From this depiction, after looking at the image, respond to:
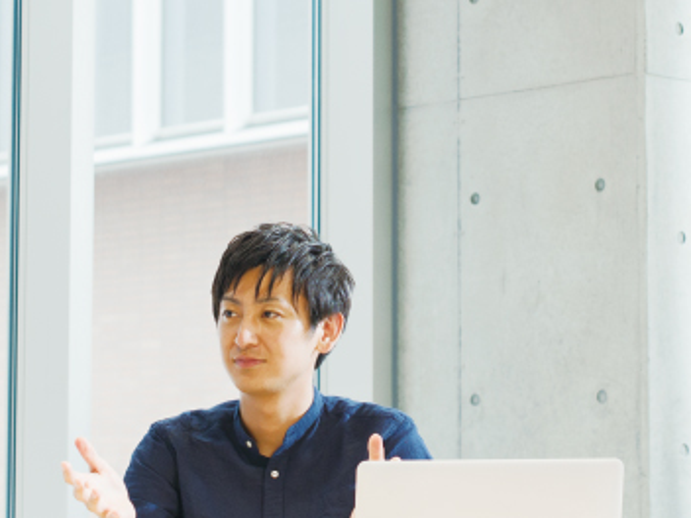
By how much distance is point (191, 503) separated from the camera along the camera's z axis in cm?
309

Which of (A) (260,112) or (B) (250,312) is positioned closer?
(B) (250,312)

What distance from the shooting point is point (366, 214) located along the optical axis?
449 cm

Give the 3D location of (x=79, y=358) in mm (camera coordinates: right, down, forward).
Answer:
(-597, 222, 3951)

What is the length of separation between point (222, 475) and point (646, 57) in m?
1.54

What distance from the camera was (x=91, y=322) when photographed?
403 cm

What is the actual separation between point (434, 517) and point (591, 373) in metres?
1.88

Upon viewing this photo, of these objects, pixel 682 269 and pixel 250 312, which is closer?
pixel 250 312

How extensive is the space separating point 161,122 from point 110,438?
95cm

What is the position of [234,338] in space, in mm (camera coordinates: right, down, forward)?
(-195, 139, 3093)

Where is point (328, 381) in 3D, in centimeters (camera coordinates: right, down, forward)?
(-4, 31, 452)

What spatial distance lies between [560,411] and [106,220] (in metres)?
1.16

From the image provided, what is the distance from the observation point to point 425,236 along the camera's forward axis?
14.7ft

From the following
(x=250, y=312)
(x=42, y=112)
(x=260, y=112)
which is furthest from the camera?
(x=260, y=112)

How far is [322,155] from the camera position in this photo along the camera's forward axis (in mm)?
4604

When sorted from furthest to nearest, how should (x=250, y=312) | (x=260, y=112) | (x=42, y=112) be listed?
(x=260, y=112) → (x=42, y=112) → (x=250, y=312)

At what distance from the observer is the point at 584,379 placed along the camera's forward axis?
4.11 meters

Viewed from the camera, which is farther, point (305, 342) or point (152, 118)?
point (152, 118)

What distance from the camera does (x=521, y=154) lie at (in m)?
4.27

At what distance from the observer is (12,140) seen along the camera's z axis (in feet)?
13.2

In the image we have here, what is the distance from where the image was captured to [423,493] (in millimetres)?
2264

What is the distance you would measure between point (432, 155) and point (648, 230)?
2.22 feet

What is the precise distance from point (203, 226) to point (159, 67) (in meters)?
0.44
